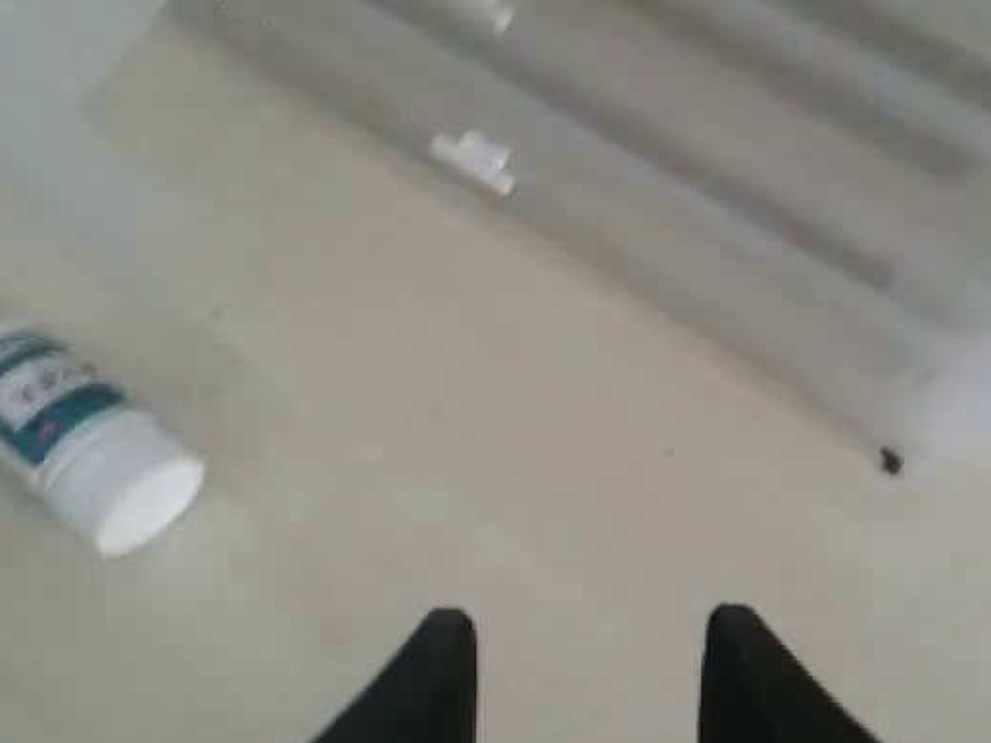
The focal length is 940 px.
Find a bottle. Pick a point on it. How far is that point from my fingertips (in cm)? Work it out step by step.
Where the fingertips would meet: pixel (590, 671), depth ≈ 12.0 cm
Bottle: pixel (62, 427), depth ≈ 25.8 cm
Forward = object depth − fingertip depth = 25.8 − 12.0 = 13.8 cm
Right of the fingertips ≈ -14.3 cm
Down from the fingertips ≈ -3.0 cm
Distance = √(forward² + right² + down²) = √(13.8² + (-14.3)² + (-3.0)²) = 20.1 cm
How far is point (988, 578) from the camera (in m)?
0.304
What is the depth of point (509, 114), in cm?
29.5
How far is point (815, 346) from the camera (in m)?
0.301
